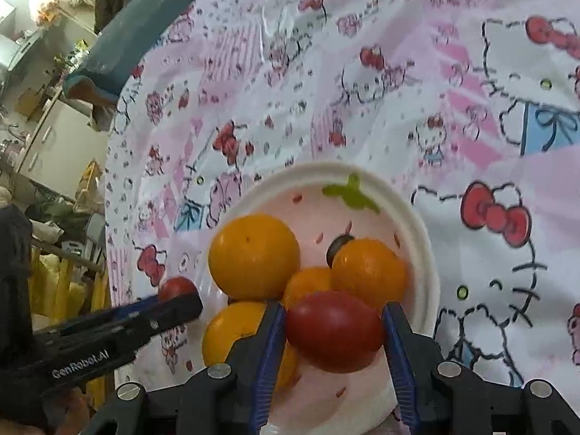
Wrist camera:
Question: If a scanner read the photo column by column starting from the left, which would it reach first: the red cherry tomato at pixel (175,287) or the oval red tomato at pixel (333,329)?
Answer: The red cherry tomato.

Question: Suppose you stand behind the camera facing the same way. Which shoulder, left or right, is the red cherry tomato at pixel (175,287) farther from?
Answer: Right.

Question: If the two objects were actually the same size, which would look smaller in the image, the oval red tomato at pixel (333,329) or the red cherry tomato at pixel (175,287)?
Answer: The red cherry tomato.

